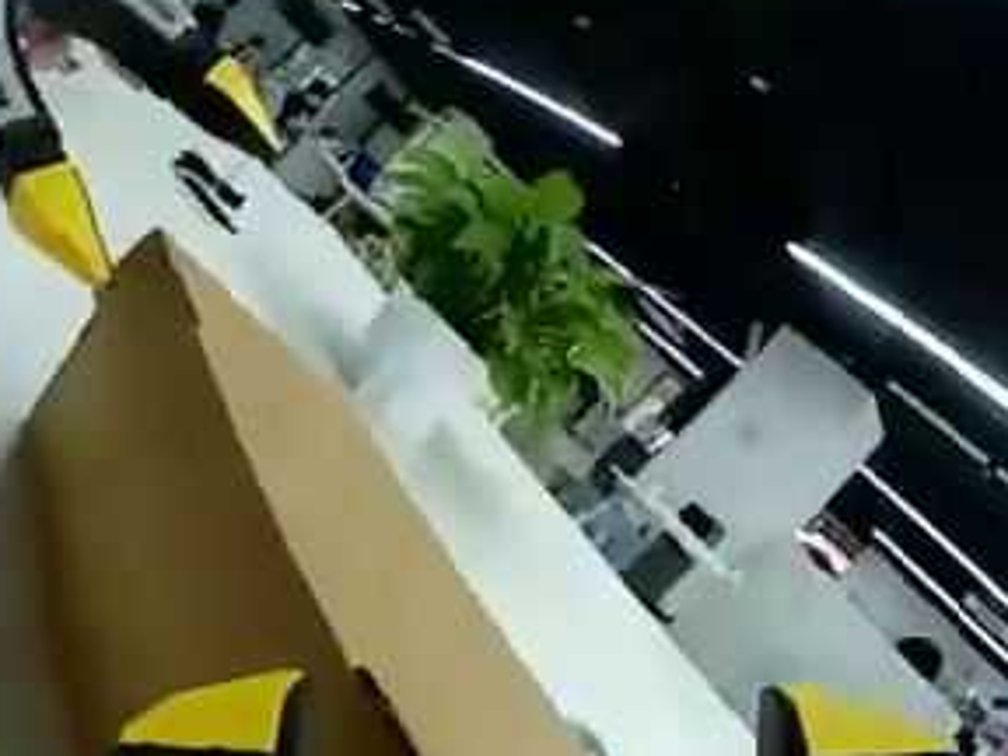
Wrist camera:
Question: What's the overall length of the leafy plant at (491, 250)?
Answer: approximately 32.8 cm

